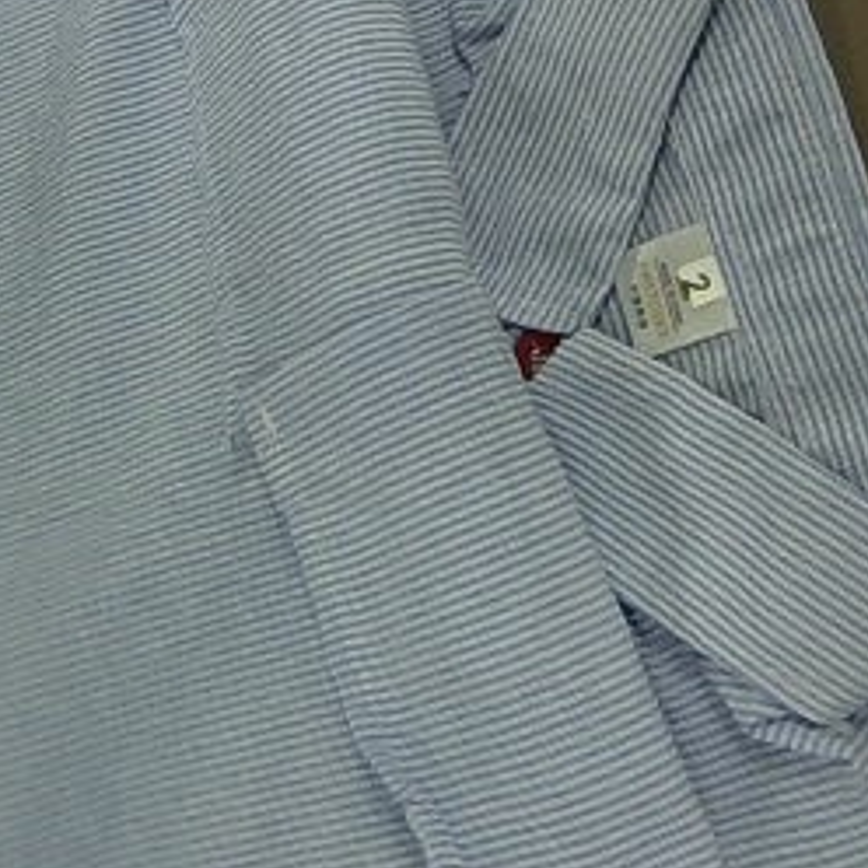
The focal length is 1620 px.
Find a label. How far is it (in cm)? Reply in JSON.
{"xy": [673, 292], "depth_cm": 35.5}
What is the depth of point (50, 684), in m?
0.40
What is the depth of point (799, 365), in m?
0.34
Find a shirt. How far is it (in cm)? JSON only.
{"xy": [120, 36], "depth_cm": 42.9}
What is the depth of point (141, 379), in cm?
40.4
